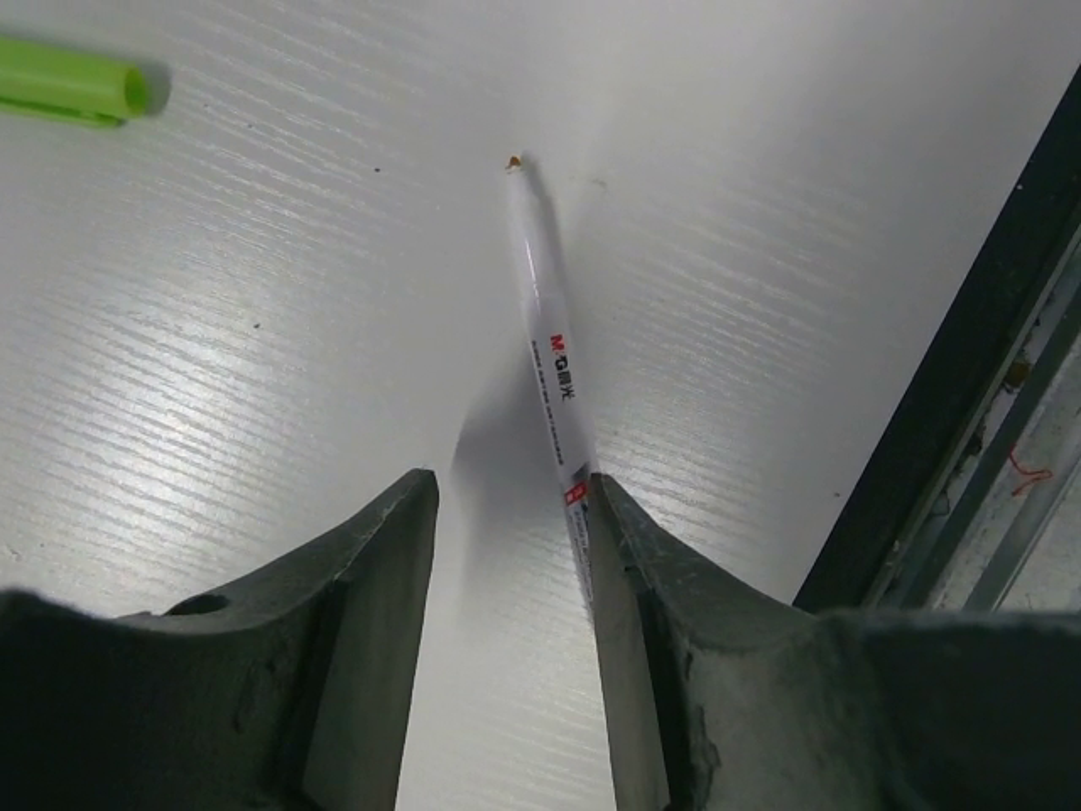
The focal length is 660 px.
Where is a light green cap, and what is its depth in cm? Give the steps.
Position in the image: (68, 85)
Edge pixels: (64, 119), (78, 51)
Span in pixels = sqrt((78 - 64)**2 + (119 - 51)**2) = 69 px
True span ~ 1.5 cm
Distance from the camera = focal length * true span / span in pixels = 660 * 1.5 / 69 = 14.3 cm
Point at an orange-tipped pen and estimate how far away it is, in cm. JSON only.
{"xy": [549, 338], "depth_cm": 15.9}
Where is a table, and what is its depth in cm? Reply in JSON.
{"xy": [254, 338], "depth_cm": 15.5}
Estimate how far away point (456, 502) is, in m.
0.167
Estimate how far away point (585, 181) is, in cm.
15.3
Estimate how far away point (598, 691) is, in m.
0.182
